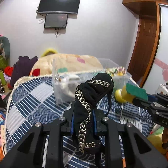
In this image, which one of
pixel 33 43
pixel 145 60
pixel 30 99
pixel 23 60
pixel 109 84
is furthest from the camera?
pixel 145 60

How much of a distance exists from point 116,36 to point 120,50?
1.310ft

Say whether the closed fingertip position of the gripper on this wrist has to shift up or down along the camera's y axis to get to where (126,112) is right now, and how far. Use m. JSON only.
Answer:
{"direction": "down", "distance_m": 0.052}

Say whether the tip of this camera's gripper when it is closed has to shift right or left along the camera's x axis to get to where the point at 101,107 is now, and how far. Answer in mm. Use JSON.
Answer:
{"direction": "right", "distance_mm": 50}

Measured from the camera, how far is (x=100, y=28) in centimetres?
128.9

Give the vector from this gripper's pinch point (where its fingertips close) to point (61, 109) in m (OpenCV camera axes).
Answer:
(-0.059, 0.033, 0.066)

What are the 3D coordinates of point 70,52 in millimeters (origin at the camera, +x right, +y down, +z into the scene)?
(-258, -597, 1438)

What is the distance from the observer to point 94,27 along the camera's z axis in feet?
4.064

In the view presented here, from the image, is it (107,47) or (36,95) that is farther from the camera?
(107,47)

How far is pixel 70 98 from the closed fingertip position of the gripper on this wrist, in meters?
0.087

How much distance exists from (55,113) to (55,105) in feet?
0.079

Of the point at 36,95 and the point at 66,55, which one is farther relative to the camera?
the point at 66,55

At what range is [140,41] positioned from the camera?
58.24 inches

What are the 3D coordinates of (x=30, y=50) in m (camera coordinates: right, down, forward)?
(-0.997, -0.617, 1.133)

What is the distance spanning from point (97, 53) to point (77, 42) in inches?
20.02

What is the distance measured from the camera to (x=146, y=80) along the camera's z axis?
1062 millimetres

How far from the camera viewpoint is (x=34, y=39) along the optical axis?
105.6cm

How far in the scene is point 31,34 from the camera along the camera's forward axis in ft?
3.172

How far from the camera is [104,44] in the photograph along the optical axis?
4.984 feet

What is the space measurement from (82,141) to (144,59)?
214.2 cm

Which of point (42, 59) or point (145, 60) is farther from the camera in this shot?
point (145, 60)

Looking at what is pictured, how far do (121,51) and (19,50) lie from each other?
229.3cm

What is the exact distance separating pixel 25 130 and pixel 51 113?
0.288 ft

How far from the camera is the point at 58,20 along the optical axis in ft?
3.172

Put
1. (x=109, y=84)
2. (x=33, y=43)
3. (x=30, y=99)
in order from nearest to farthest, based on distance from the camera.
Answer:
(x=109, y=84) → (x=30, y=99) → (x=33, y=43)

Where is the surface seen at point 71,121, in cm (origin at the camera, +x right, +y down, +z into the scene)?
(-1.3, 4.0, 7.8)

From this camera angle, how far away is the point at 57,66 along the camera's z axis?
616 millimetres
